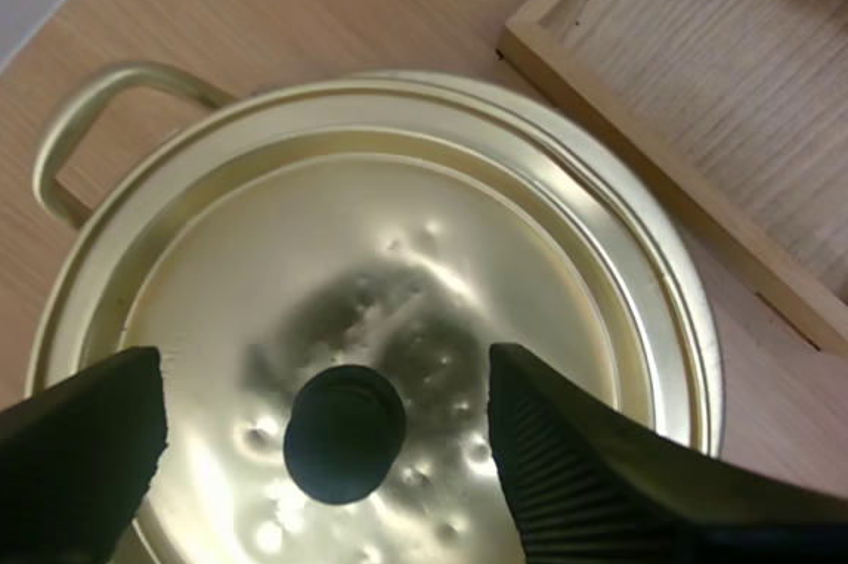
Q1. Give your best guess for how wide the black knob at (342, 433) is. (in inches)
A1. 1.0 in

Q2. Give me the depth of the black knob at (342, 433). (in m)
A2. 0.119 m

